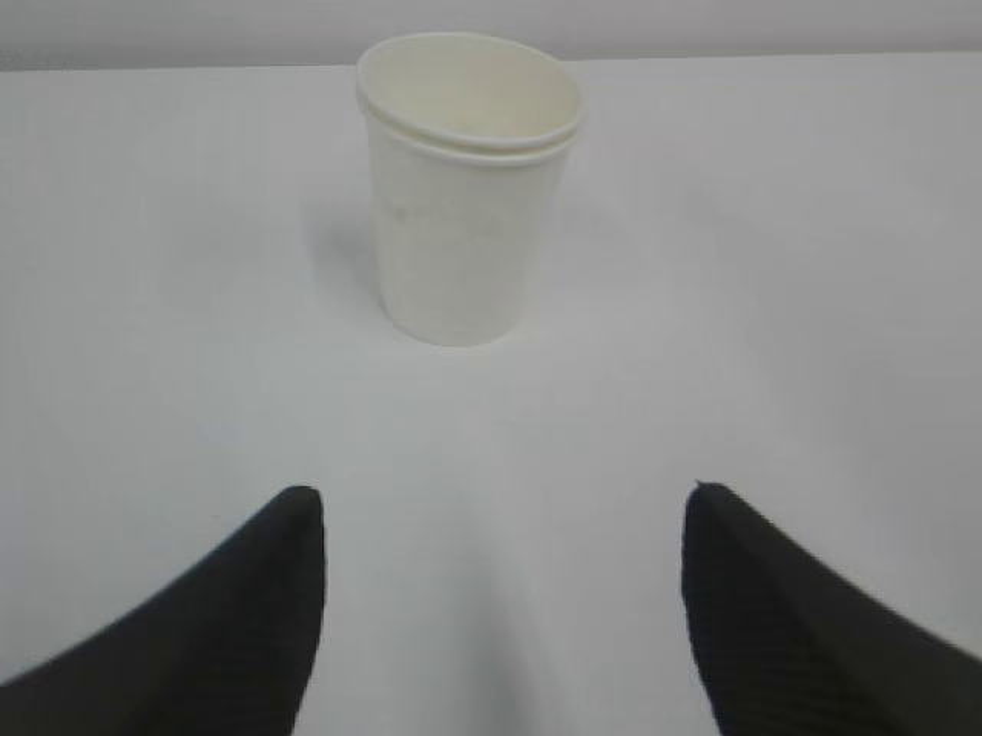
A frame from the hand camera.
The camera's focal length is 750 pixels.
At full length, the small white tapered paper cup measures close to 10.4 cm.
The real width of the small white tapered paper cup is roughly 6.0 cm.
